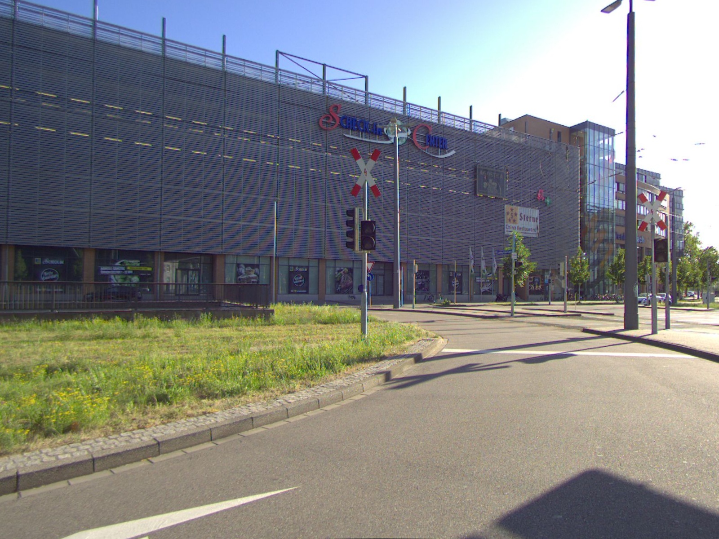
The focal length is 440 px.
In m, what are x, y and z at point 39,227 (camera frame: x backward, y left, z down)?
(-37.30, 25.77, -3.22)

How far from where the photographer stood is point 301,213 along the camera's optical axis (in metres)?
47.4

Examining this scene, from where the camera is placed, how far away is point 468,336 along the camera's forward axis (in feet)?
42.2

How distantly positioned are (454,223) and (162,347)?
5067cm

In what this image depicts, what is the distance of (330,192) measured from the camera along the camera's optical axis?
49.0 metres

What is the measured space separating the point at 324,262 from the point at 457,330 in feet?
116

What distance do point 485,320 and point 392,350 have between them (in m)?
11.5

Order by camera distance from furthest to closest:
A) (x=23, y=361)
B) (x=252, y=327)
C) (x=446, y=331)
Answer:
(x=252, y=327), (x=446, y=331), (x=23, y=361)

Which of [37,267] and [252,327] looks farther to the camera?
[37,267]

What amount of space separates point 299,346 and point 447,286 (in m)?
48.8

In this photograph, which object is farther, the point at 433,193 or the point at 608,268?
the point at 608,268

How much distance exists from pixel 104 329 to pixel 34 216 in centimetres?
3190

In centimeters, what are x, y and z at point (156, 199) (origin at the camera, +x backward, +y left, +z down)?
(-4127, 1835, -614)

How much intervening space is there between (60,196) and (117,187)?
13.6ft

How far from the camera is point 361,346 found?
29.1ft

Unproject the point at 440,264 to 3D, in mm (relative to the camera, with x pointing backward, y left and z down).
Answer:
(-56571, -10444, -597)

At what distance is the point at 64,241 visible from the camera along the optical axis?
38302 mm

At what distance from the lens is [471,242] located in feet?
192

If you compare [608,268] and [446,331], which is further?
[608,268]

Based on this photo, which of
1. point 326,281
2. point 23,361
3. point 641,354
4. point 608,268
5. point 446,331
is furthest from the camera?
point 608,268

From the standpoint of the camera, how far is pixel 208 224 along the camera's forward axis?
143 ft

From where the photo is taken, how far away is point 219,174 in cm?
4374

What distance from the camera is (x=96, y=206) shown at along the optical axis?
39.1m
